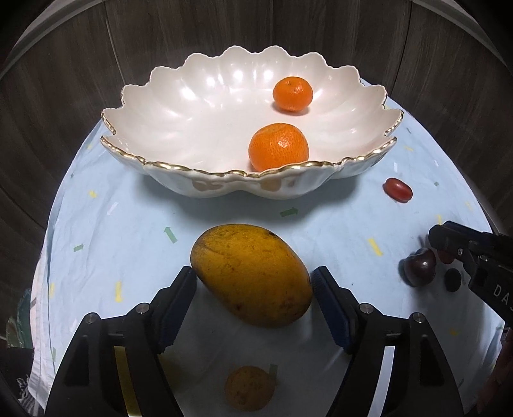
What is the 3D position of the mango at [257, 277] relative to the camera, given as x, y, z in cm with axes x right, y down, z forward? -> [0.1, 2.7, 8.8]
